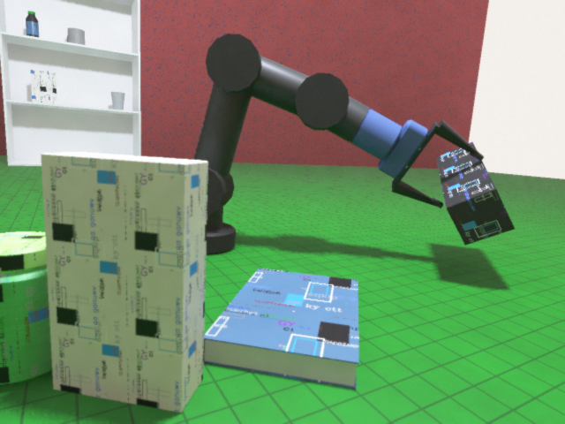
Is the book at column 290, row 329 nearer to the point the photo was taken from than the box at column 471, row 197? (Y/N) Y.
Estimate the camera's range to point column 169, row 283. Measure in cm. 23.5 cm.
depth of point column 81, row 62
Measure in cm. 210.0 cm.
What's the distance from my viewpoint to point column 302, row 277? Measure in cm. 45.5 cm.
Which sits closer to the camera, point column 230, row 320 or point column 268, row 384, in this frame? Point column 268, row 384.
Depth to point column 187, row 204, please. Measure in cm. 22.9 cm.
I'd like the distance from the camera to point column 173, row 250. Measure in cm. 23.0 cm.
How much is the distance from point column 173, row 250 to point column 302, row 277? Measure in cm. 24.9 cm.
